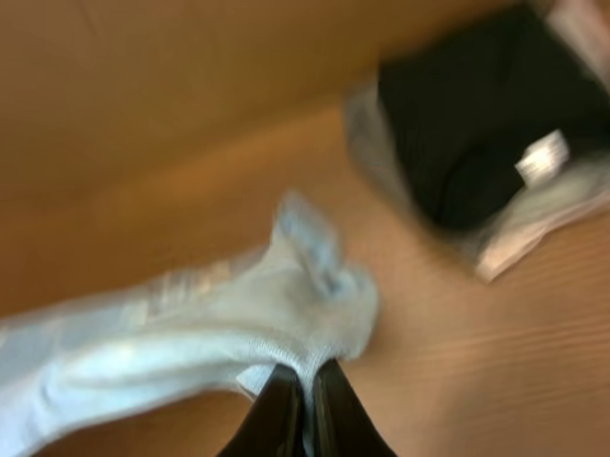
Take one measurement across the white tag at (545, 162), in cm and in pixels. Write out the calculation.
Actual size ≈ 3.5 cm
Opposite edges: (534, 144), (553, 176)
Apparent size = √((553 − 534)² + (176 − 144)²) = 37 px
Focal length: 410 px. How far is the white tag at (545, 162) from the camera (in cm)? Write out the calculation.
Depth = focal length × actual size / apparent size = 410 × 3.5 / 37 = 38.8 cm
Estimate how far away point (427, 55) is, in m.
0.438
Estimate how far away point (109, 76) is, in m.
0.499
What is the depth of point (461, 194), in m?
0.401
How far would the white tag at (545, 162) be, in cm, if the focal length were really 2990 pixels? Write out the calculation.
Depth = focal length × actual size / apparent size = 2990 × 3.5 / 37 = 282.8 cm
